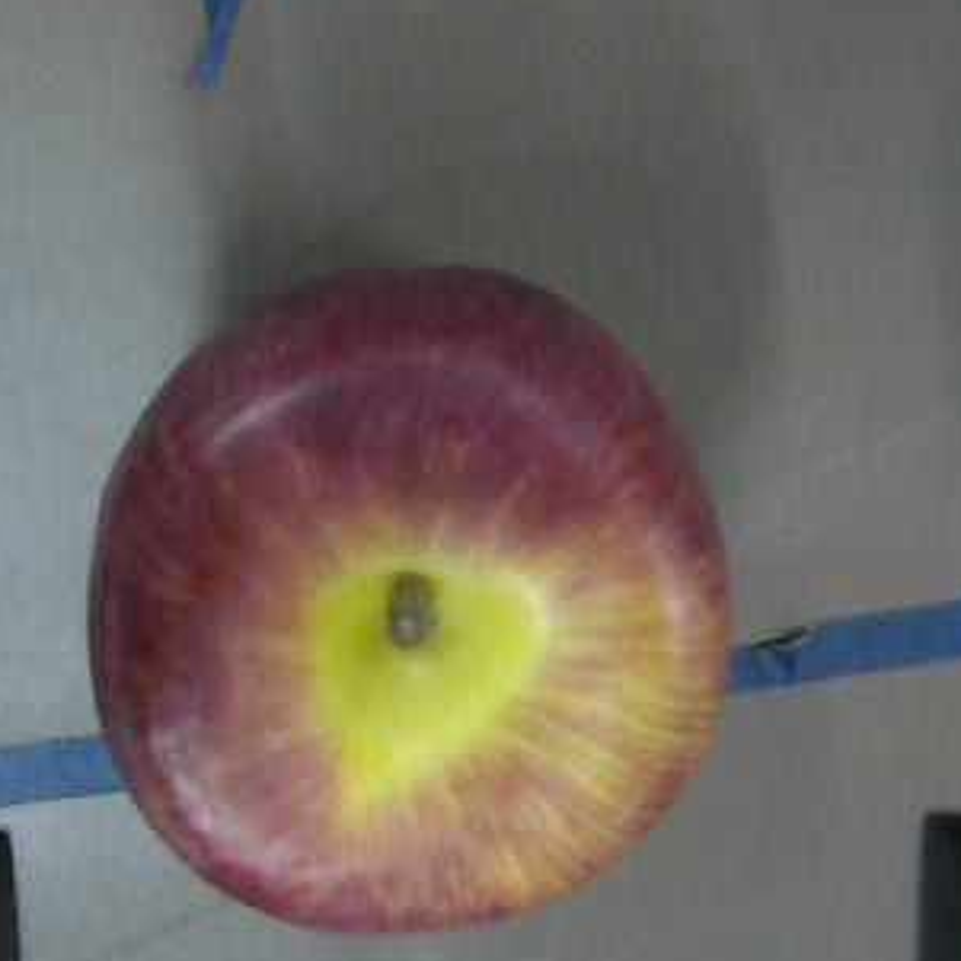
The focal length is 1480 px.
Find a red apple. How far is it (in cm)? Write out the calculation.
Position in the image: (410, 614)
Edge pixels: (408, 269), (408, 927)
Span in the image = 927 - 269 = 658 px
Real span ~ 7.1 cm
Distance = focal length * real span / span in the image = 1480 * 7.1 / 658 = 16.0 cm
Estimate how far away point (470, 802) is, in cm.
15.5
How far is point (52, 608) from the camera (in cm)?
21.8
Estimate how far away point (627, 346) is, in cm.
21.0
